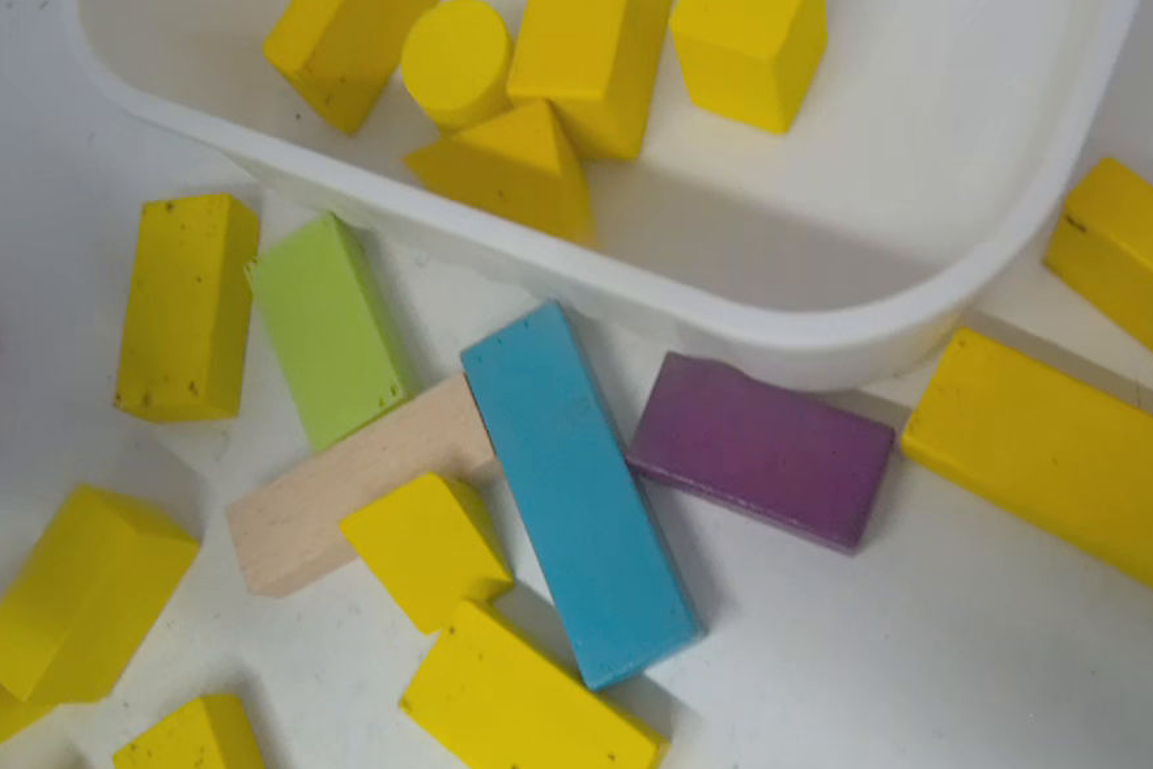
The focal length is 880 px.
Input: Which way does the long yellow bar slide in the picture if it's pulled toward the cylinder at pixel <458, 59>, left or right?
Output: left
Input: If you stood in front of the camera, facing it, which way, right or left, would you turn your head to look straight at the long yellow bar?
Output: left
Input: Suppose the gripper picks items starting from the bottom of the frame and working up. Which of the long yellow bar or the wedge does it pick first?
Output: the long yellow bar
